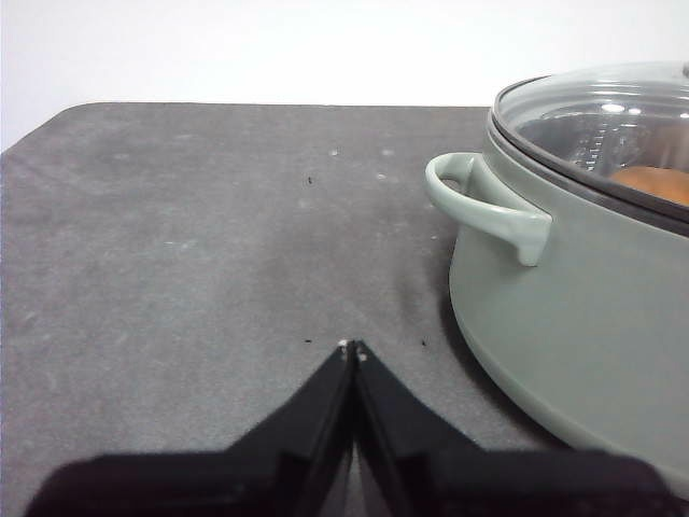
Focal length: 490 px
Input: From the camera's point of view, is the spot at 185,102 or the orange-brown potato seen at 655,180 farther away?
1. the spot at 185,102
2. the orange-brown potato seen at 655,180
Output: 1.
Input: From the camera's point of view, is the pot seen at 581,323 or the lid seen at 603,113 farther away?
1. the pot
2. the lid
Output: 2.
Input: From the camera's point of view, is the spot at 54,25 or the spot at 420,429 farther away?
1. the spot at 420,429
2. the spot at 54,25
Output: 2.
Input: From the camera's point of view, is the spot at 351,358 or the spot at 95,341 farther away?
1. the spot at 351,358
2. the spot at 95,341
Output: 2.
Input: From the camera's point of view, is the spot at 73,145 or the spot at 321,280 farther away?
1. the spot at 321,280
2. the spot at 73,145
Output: 2.
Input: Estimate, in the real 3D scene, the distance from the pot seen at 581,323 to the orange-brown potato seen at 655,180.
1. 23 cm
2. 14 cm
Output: 2.
